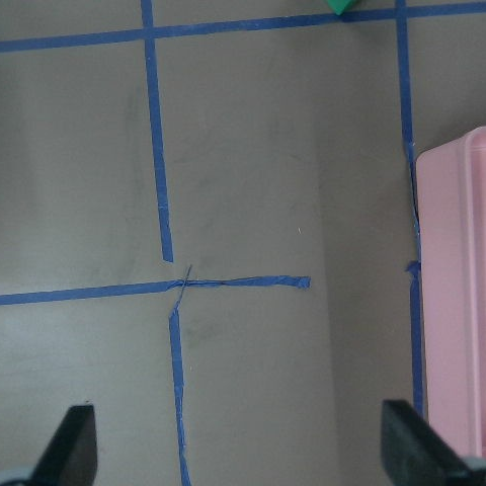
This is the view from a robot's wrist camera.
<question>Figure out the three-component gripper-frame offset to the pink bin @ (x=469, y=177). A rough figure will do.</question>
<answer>190 millimeters right, 90 millimeters up and 201 millimeters forward</answer>
